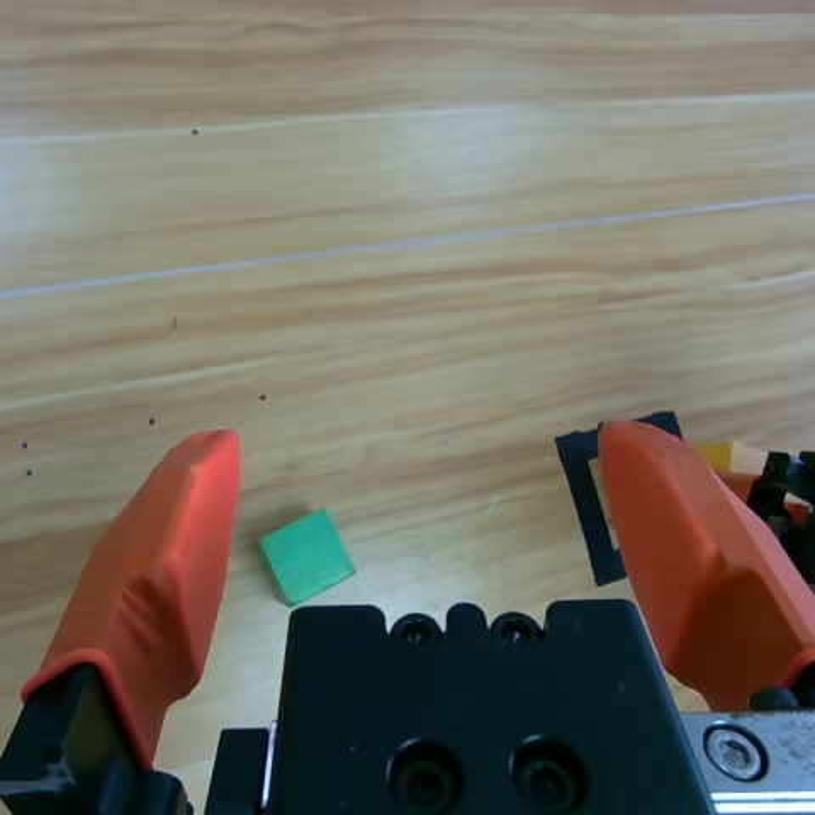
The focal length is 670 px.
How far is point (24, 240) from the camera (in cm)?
39.9
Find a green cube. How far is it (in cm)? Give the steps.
Position in the image: (306, 556)
Edges: (274, 573), (340, 541)
Span in pixels = sqrt((340 - 274)^2 + (573 - 541)^2) = 73 px
Actual span ≈ 3.9 cm
Depth = focal length * actual span / span in pixels = 670 * 3.9 / 73 = 35.8 cm
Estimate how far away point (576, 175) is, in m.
0.515
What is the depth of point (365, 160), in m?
0.470
